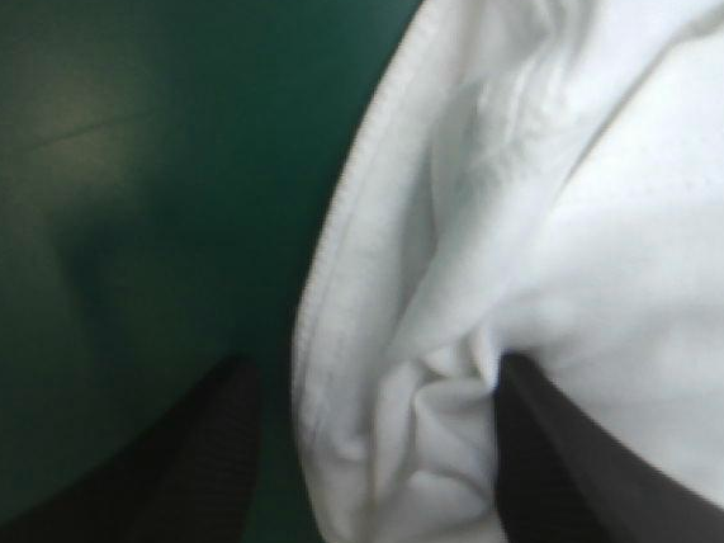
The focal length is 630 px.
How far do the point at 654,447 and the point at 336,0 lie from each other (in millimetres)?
93

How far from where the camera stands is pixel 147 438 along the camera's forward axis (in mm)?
88

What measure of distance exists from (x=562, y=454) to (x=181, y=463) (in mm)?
49

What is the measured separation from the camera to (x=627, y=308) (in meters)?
0.099

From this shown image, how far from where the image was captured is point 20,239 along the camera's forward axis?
11.0 centimetres

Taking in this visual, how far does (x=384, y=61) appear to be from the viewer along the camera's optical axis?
0.100 m

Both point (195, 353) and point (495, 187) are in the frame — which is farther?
point (195, 353)

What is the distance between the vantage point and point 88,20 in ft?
0.311

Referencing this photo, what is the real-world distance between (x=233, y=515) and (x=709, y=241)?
0.086m

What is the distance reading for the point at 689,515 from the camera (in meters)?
0.070

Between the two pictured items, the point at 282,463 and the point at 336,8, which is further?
the point at 282,463

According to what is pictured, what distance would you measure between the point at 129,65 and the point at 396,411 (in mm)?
72

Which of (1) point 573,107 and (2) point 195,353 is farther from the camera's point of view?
(2) point 195,353

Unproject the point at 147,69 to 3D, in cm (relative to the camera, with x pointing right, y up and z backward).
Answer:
(-3.4, 3.2, -9.8)

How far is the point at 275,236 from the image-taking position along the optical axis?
0.370ft

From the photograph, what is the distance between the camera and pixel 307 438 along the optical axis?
0.118m

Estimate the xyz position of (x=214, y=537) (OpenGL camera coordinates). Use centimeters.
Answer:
(-2.1, -3.9, -9.5)

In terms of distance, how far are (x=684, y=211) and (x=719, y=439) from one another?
4.4cm

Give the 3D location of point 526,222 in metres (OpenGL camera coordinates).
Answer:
(0.023, 0.007, -0.088)

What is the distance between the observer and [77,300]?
0.116 m

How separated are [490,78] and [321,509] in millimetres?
86
